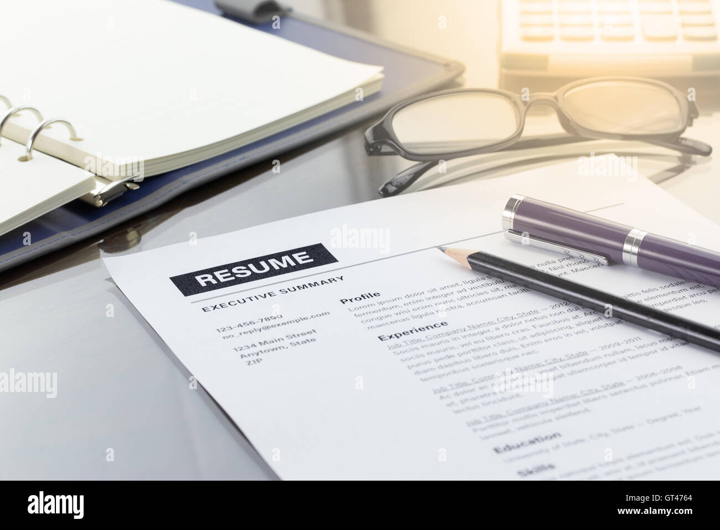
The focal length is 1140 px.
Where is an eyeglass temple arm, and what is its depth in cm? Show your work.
Position in the image: (565, 139)
Endpoints: (506, 147), (712, 148)
Span in the image = √((712 − 506)² + (148 − 147)²) = 206 px
Physical span ≈ 8.0 cm
Distance = focal length × physical span ÷ span in the image = 1140 × 8.0 ÷ 206 = 44.3 cm
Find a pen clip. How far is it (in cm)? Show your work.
Position in the image: (553, 246)
Endpoints: (504, 233), (608, 261)
Span in the image = √((608 − 504)² + (261 − 233)²) = 108 px
Physical span ≈ 3.6 cm
Distance = focal length × physical span ÷ span in the image = 1140 × 3.6 ÷ 108 = 38.0 cm
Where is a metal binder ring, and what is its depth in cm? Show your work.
Position in the image: (40, 130)
Endpoints: (17, 158), (70, 123)
Span in the image = √((70 − 17)² + (158 − 123)²) = 64 px
Physical span ≈ 2.4 cm
Distance = focal length × physical span ÷ span in the image = 1140 × 2.4 ÷ 64 = 42.8 cm
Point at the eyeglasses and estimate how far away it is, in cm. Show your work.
Position in the image: (509, 112)
Endpoints: (365, 138), (696, 109)
Span in the image = √((696 − 365)² + (138 − 109)²) = 332 px
Physical span ≈ 13.1 cm
Distance = focal length × physical span ÷ span in the image = 1140 × 13.1 ÷ 332 = 45.0 cm
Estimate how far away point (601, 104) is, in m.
0.457
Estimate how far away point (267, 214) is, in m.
0.418
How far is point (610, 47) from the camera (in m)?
0.488
